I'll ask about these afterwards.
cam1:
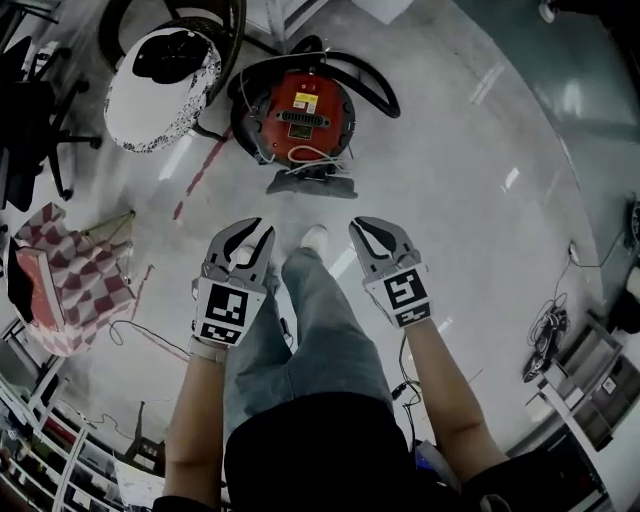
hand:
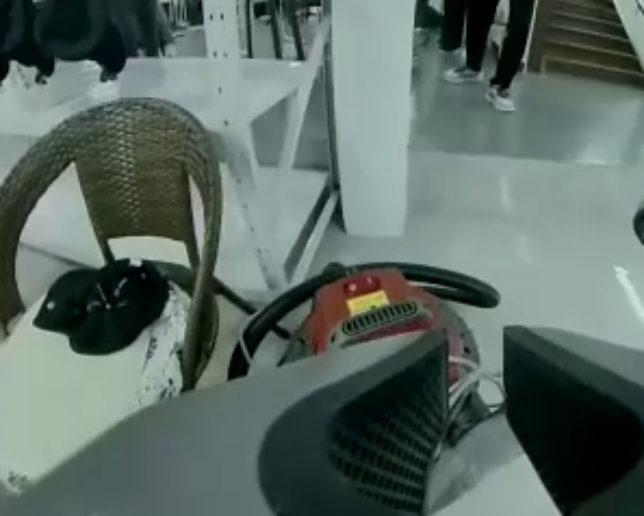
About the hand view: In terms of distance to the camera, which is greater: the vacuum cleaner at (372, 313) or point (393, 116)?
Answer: point (393, 116)
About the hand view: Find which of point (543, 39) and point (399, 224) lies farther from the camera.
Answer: point (543, 39)
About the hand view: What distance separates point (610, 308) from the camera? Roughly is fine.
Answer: 32 inches
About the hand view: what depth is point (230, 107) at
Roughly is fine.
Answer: 23 inches
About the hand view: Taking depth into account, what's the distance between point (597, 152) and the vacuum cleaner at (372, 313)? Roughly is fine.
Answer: 52 inches
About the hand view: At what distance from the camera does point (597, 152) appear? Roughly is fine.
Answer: 40 inches
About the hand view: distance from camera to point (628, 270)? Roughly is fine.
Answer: 35 inches
